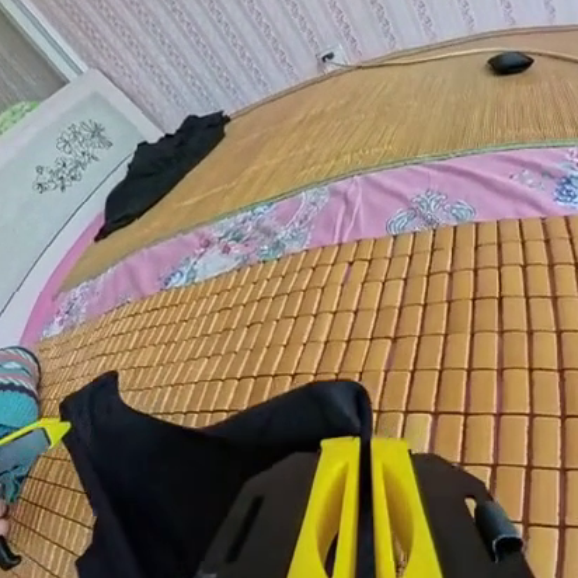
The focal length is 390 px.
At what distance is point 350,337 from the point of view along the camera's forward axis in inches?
13.86

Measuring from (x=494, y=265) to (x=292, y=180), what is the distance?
429mm

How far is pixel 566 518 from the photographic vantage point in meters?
0.156

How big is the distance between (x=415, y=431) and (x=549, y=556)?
0.410 ft

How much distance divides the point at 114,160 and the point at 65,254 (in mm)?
409

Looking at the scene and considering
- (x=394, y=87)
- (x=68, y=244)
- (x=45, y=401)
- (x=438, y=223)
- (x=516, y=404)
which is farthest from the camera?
(x=68, y=244)

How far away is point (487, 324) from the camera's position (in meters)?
0.283

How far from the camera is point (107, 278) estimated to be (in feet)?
2.910

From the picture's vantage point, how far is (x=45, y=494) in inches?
18.17

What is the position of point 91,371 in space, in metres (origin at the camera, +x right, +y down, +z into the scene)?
(-0.325, 0.110, 0.606)

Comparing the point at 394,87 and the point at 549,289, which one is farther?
the point at 394,87

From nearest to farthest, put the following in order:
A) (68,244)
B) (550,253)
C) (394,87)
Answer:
(550,253) → (394,87) → (68,244)

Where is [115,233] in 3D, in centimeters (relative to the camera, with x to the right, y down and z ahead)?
(-49.5, -18.4, 113.1)

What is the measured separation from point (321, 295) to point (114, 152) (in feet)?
4.421

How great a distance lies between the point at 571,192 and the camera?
353mm

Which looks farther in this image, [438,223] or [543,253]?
[438,223]

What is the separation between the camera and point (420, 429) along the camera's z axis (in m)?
0.249

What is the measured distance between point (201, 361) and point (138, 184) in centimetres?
93.2

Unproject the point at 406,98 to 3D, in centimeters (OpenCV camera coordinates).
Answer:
(20.9, -39.3, 75.5)

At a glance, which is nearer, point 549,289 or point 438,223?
point 549,289

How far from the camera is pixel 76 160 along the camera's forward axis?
1332 mm

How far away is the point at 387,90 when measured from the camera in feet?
2.770

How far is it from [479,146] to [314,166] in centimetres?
27.4
